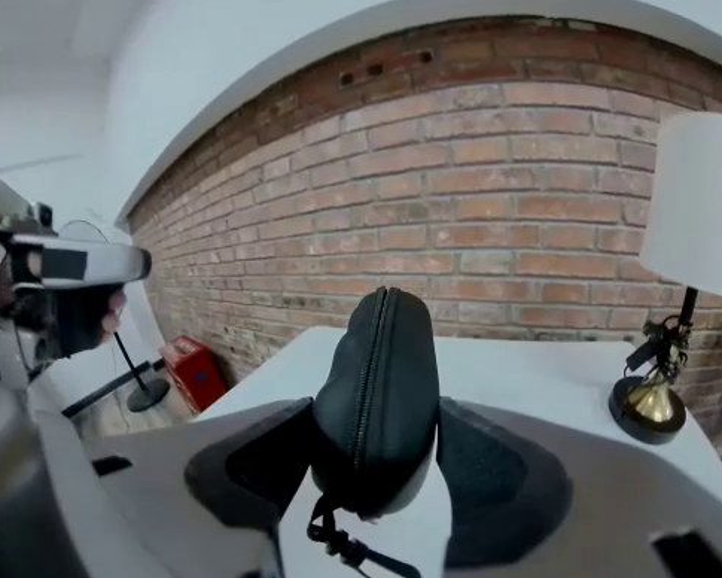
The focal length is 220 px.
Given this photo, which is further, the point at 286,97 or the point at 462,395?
the point at 286,97

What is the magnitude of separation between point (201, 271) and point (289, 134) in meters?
0.79

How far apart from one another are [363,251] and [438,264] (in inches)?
7.36

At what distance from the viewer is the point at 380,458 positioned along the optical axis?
8.0 cm

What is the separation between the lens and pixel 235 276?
0.84m

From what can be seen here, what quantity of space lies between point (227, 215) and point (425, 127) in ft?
2.40

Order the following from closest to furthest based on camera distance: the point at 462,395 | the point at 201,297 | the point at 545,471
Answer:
the point at 545,471 < the point at 462,395 < the point at 201,297

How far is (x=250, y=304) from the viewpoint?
851 mm

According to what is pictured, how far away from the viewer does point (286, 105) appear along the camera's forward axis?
20.42 inches

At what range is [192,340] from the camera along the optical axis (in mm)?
1088

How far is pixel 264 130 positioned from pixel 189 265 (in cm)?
81.5

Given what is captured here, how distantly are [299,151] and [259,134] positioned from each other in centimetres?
18.3

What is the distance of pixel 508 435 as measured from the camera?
0.206ft

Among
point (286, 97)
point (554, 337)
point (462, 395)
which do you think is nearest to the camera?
point (462, 395)

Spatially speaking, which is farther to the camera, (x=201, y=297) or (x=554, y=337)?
(x=201, y=297)

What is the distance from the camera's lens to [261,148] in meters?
0.60

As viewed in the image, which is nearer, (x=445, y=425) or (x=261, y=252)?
(x=445, y=425)

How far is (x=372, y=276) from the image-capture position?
57.2 centimetres

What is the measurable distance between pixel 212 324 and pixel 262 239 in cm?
68.6

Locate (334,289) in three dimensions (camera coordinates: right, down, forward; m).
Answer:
(-0.077, 0.002, 0.639)

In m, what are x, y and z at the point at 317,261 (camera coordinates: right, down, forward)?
(-0.124, -0.078, 0.635)

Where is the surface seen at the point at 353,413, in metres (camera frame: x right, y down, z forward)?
(-0.004, 0.054, 0.090)

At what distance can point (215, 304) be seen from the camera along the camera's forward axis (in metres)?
0.99
